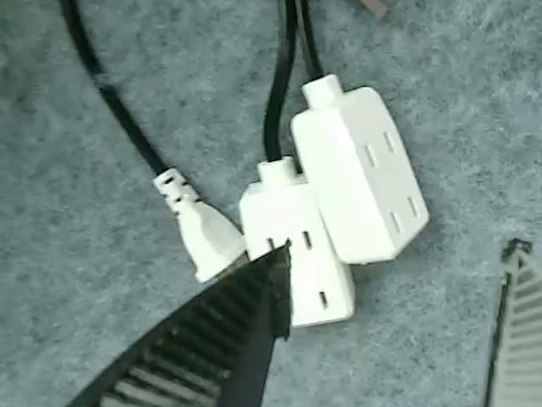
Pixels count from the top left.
**Identify whichever of point (x=17, y=343) and the larger socket @ (x=359, y=175) lies farther from the camera. Answer in a sentence.**
Depth comparison of point (x=17, y=343) and the larger socket @ (x=359, y=175): the farther is point (x=17, y=343).

**Estimate depth: the small plug @ (x=202, y=238). Answer in a sentence.**
The small plug @ (x=202, y=238) lies at roughly 19.5 centimetres from the camera.

**Point (x=146, y=32) and point (x=81, y=213): which one is nearer to the camera? Answer in a sentence.**
Of point (x=146, y=32) and point (x=81, y=213), nearest the camera position is point (x=146, y=32).

**Looking at this photo, what's the depth of point (x=123, y=100)? Answer in a sentence.**
Point (x=123, y=100) has a depth from the camera of 20.0 centimetres.

**From this vantage point, how far off is point (x=83, y=124)? Answer in a sentence.**
The depth of point (x=83, y=124) is 20.6 centimetres.

**Give the depth of point (x=155, y=15) relative to the camera. Answer in a sentence.**
The distance from the camera to point (x=155, y=15) is 18.7 centimetres.

**Need depth of point (x=21, y=122) from the camera. Answer in a sentence.**
The distance from the camera to point (x=21, y=122) is 21.1 centimetres.

